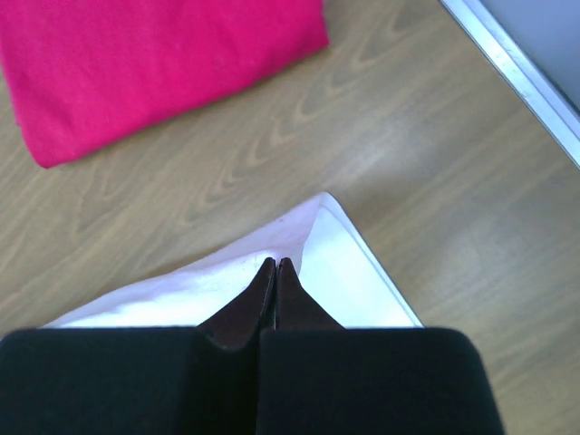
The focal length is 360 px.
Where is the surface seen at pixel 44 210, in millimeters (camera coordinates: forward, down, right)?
(297, -7, -209)

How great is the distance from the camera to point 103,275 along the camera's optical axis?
290 millimetres

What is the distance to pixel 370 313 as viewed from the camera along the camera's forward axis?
24.4 centimetres

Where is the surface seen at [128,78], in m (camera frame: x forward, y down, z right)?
(0.241, -0.096, -0.112)

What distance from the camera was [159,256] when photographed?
277 millimetres

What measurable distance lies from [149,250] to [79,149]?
9.0cm

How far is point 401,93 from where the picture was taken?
227 millimetres

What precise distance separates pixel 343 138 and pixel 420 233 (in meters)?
0.081

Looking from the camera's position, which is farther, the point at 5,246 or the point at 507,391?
the point at 5,246

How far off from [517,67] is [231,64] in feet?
0.590

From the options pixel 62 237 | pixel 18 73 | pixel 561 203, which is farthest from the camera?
pixel 62 237

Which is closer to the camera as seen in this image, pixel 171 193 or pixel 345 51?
pixel 345 51

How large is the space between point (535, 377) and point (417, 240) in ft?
0.376

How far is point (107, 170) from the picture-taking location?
28.0 cm

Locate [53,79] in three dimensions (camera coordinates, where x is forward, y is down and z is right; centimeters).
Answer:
(25.2, -10.0, -17.1)

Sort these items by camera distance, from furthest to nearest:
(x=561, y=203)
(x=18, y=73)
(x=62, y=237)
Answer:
1. (x=62, y=237)
2. (x=18, y=73)
3. (x=561, y=203)

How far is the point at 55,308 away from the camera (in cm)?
30.5

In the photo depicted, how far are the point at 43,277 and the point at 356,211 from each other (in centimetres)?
27.2

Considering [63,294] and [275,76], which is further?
[63,294]

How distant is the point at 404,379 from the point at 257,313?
6.2 centimetres

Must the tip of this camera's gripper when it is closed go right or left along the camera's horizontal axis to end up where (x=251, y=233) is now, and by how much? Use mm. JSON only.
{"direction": "left", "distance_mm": 24}

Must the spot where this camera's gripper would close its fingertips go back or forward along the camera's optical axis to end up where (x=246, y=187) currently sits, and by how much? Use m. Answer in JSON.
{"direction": "forward", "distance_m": 0.107}

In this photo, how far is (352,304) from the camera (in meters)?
0.246

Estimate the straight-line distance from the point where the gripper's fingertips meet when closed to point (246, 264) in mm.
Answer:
113

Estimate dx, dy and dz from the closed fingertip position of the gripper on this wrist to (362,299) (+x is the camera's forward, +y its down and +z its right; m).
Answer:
(0.095, 0.035, 0.054)

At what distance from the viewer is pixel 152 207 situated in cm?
27.4

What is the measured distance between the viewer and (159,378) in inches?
1.25
